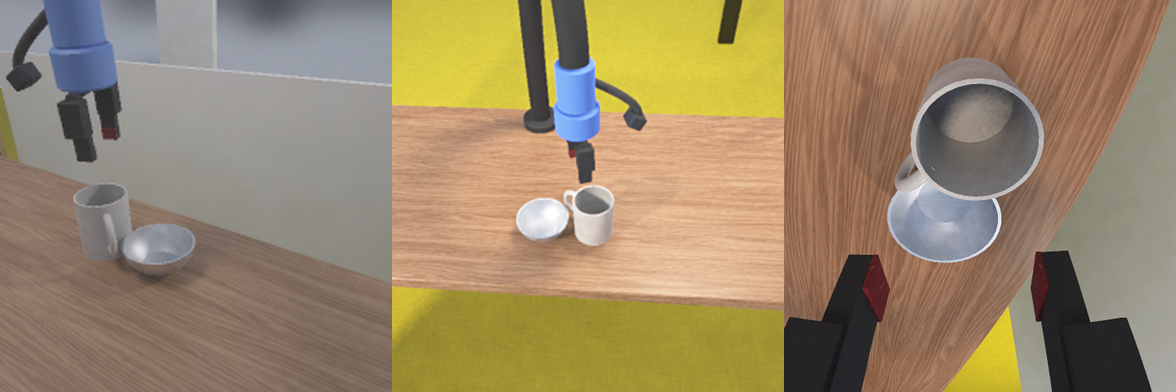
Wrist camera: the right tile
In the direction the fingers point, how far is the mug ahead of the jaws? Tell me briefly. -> Approximately 0.165 metres.
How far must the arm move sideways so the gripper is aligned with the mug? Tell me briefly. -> Best guess: 0.006 metres to the right.
